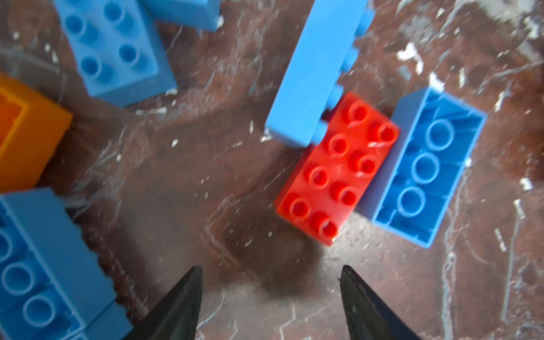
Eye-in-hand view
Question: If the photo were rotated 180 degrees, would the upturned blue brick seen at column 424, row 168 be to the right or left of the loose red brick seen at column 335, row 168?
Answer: left

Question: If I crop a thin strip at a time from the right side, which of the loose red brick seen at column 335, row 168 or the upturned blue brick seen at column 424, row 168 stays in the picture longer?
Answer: the loose red brick

